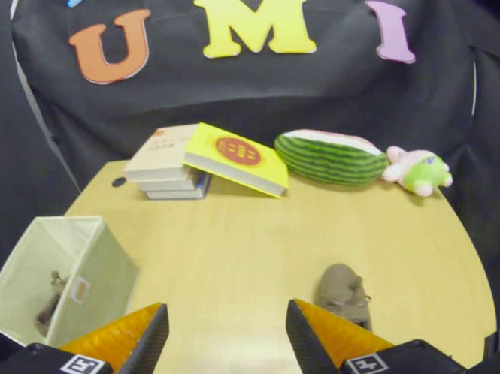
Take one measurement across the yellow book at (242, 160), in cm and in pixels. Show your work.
Real size ~ 26.7 cm
Edges: (188, 141), (287, 177)
Apparent size = sqrt((287 - 188)**2 + (177 - 141)**2) = 105 px
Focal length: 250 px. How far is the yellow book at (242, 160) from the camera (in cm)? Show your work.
Depth = focal length * real size / apparent size = 250 * 26.7 / 105 = 63.6 cm
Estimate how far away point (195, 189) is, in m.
0.624
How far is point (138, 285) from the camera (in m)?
0.461
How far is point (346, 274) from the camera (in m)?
0.347
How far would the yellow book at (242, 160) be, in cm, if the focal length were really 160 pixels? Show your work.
Depth = focal length * real size / apparent size = 160 * 26.7 / 105 = 40.7 cm
